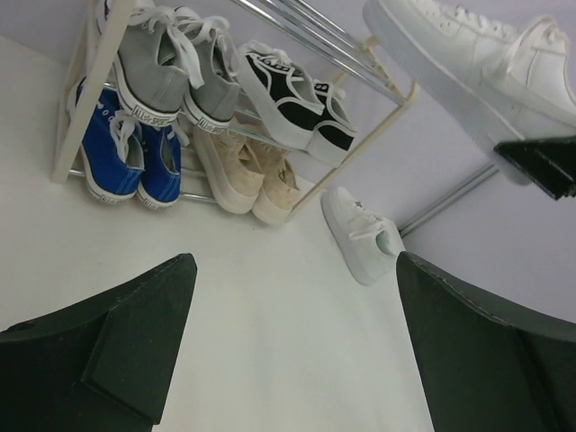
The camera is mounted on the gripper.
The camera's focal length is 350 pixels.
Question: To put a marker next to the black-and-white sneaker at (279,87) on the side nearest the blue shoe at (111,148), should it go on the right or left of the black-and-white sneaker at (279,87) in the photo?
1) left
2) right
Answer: 1

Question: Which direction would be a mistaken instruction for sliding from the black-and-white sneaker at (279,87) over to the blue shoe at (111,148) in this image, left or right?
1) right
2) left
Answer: 1

